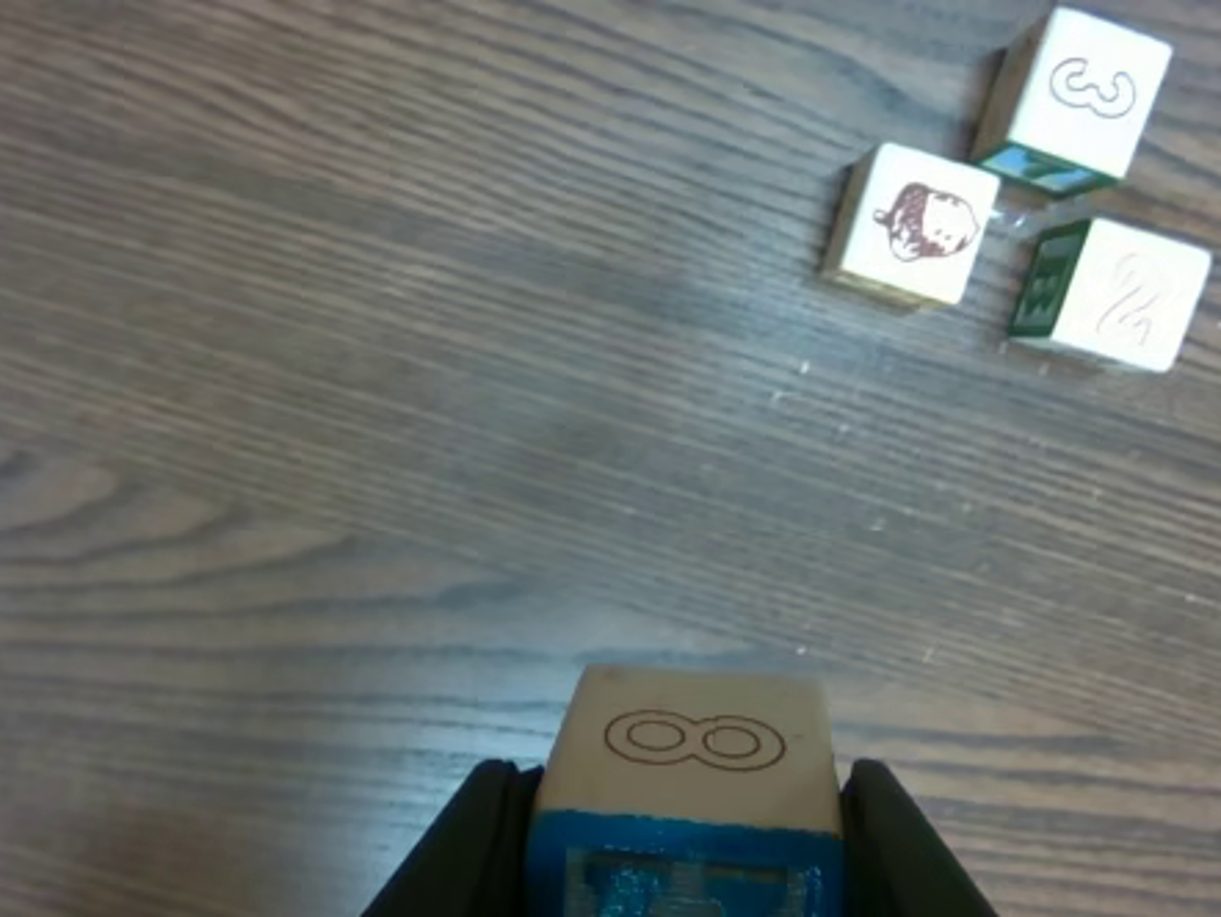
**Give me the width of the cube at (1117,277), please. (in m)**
Around 0.039 metres.

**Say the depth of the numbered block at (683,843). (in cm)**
Around 7.7 centimetres.

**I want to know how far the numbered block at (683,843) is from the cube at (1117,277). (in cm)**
Around 18.8 centimetres.

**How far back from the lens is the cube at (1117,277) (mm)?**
Around 209 millimetres.

